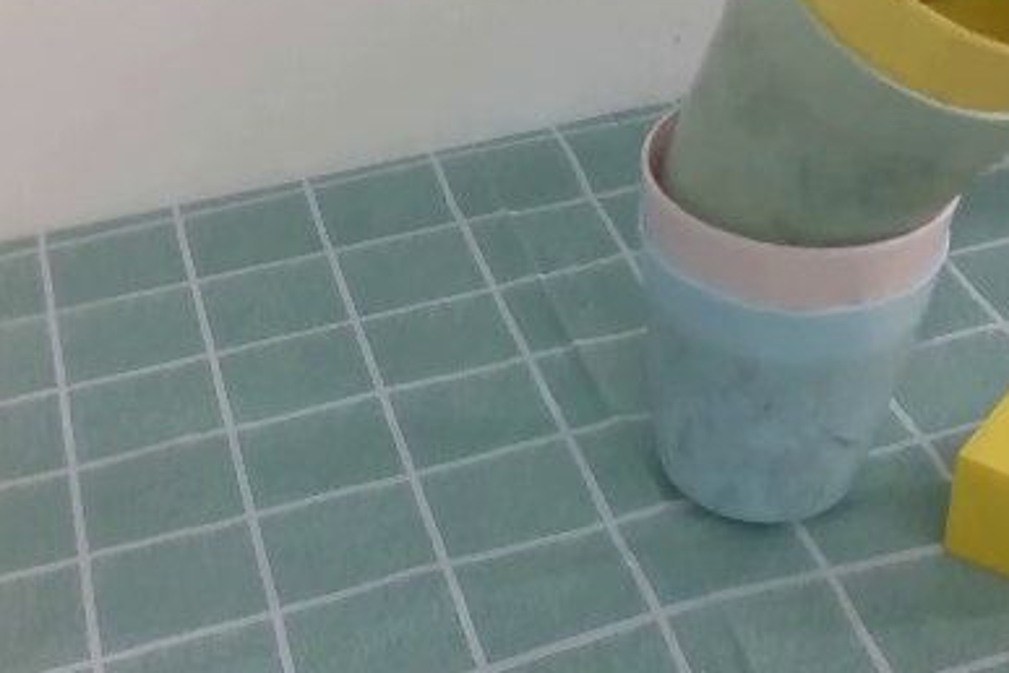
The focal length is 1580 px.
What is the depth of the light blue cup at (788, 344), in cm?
42.8
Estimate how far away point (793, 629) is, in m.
0.417
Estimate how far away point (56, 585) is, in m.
0.450
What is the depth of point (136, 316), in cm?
54.6
